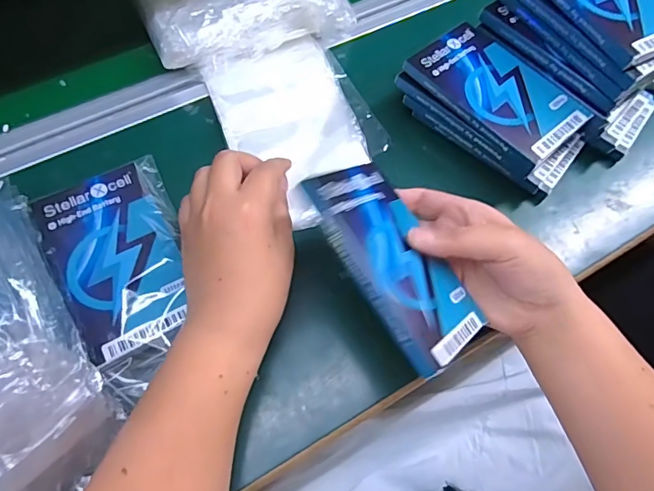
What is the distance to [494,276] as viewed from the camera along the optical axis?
30.7 centimetres

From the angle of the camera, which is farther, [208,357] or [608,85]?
[608,85]

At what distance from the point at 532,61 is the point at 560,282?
19.7 centimetres

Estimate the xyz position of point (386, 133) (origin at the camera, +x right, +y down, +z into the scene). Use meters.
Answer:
(0.053, -0.099, 0.421)

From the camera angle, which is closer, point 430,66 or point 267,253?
point 267,253

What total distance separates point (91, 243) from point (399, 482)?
1.124ft

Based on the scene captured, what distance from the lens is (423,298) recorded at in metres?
0.291

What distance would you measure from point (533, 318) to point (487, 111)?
0.161m

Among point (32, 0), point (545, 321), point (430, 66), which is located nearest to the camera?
point (545, 321)

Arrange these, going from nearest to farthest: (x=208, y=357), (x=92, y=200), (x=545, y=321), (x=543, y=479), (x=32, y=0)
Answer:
(x=208, y=357)
(x=545, y=321)
(x=92, y=200)
(x=543, y=479)
(x=32, y=0)

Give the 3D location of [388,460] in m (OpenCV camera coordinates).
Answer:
(0.058, 0.202, 0.463)

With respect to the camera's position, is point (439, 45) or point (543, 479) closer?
point (439, 45)

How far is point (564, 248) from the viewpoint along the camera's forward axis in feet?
1.265

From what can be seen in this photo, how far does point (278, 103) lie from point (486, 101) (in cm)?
17.1

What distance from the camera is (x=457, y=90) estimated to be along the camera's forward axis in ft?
1.223

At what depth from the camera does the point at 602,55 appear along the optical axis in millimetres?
347

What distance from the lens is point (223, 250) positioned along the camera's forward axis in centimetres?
28.2

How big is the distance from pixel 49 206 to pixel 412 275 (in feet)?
0.850

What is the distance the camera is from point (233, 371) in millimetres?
276

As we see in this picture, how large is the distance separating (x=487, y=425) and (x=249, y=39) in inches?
16.56

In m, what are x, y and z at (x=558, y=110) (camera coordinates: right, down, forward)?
(0.182, -0.106, 0.372)

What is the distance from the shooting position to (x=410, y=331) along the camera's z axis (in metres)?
0.271

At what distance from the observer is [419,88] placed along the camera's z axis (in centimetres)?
39.1
